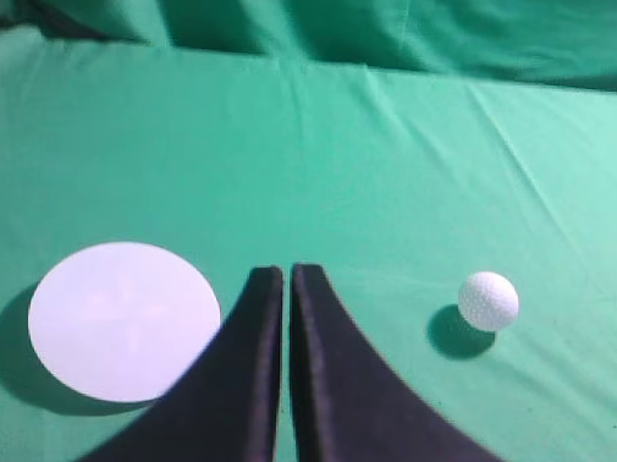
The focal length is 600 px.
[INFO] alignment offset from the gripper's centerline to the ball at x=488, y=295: 0.138m right; 0.166m down
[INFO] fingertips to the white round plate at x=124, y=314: 0.298m
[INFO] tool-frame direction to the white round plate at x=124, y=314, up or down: down
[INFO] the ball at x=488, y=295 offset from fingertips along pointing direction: 0.250m
